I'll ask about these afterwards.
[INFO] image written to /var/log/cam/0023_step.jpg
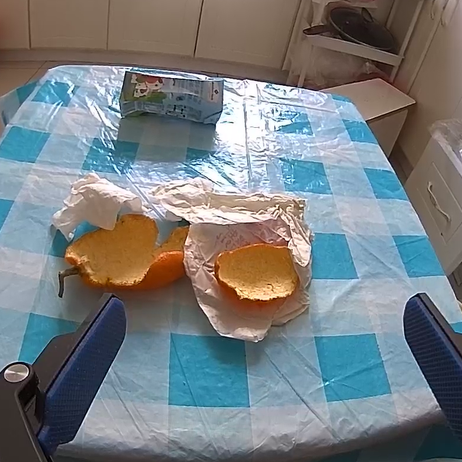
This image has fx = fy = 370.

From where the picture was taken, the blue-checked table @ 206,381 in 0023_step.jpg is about 9 in away.
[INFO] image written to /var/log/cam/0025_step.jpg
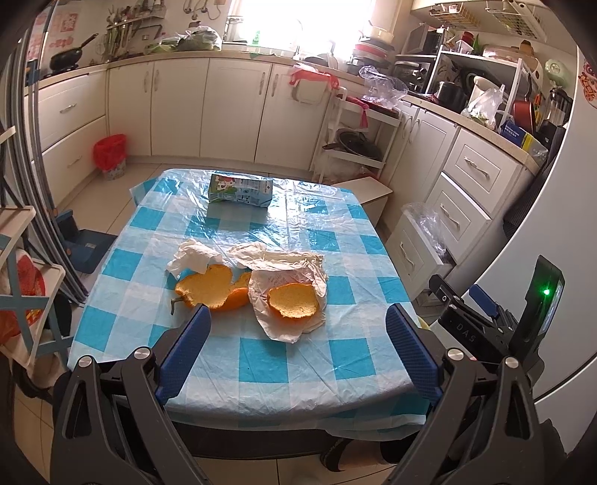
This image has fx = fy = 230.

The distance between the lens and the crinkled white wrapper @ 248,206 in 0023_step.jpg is 13 in.
